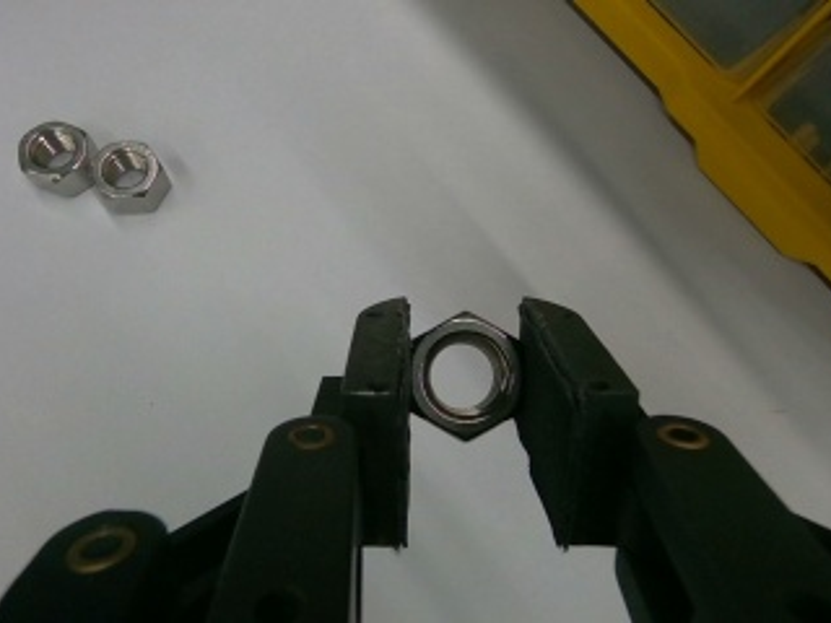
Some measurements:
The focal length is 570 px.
<question>With respect to the small silvery hex nut @ (55, 149), where is the small steel hex nut @ (466, 421) in depth from the camera: closer or farther?</question>
<answer>closer</answer>
<question>Is the small silvery hex nut @ (55, 149) narrower than 0.89 cm or not? Answer yes or no.</question>
<answer>no</answer>
<question>Take the small steel hex nut @ (466, 421) as the reference point: in the frame, is the small silvery hex nut @ (55, 149) up or down from it?</question>
<answer>up</answer>
<question>To get the small silvery hex nut @ (55, 149) over to the small steel hex nut @ (466, 421), would it have to go right or left in the image?</question>
<answer>right</answer>
